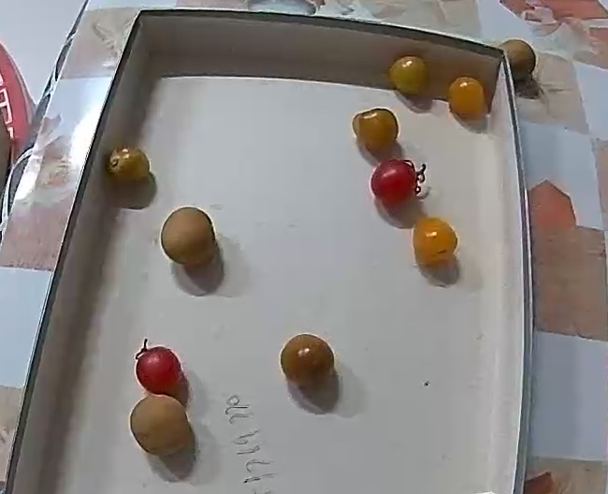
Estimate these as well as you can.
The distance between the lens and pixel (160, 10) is 12 inches.
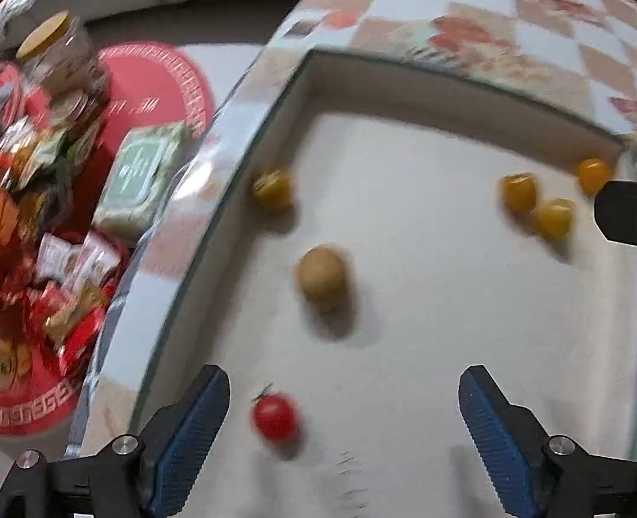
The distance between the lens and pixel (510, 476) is 3 inches.
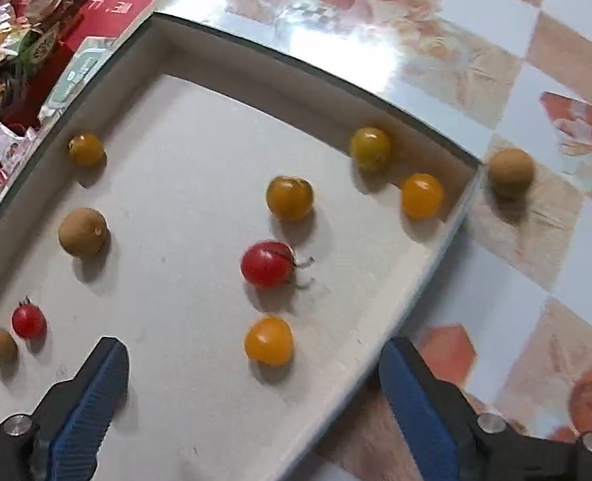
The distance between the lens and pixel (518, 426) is 6 inches.
